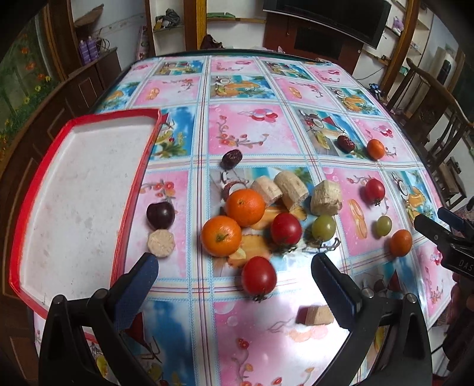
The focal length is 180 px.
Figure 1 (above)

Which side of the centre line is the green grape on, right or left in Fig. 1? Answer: right
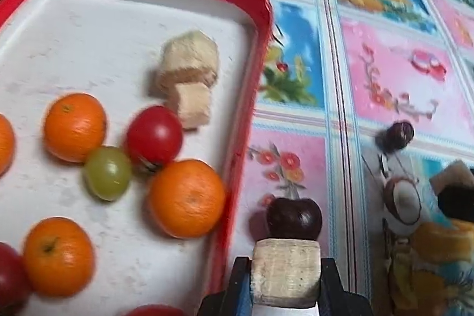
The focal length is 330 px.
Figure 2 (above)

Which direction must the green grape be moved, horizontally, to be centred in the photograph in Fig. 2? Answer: right
